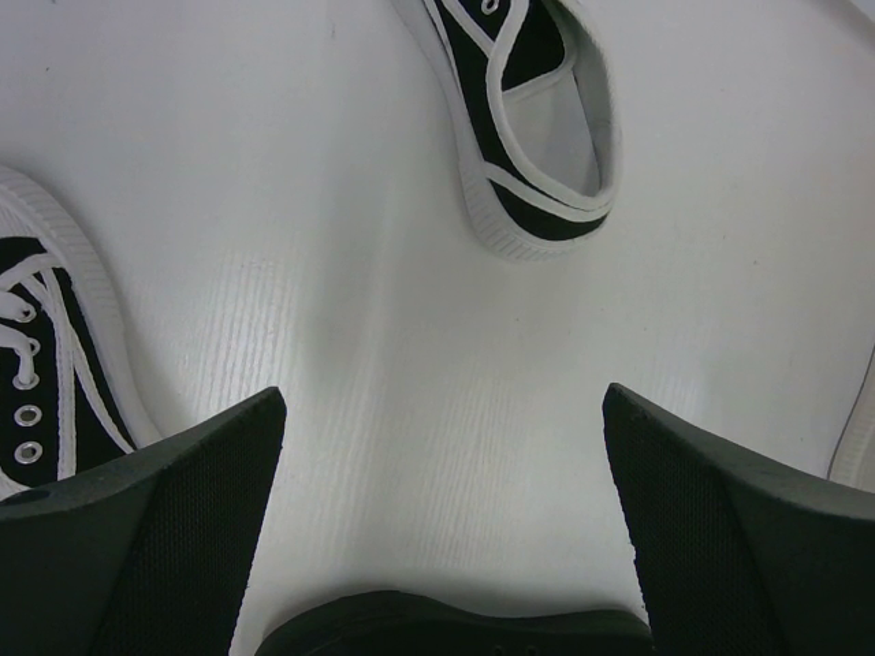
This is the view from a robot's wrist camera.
Would the black-trimmed sneaker seen at 71,409 be cut away before the middle if you cropped the photo bit by bit from its left side?
Yes.

Seen from the camera, does reaching the black-trimmed sneaker seen at 71,409 from its right put the hand between the black-trimmed shoe seen at 378,622 and the black-trimmed sneaker seen at 71,409?
Yes.

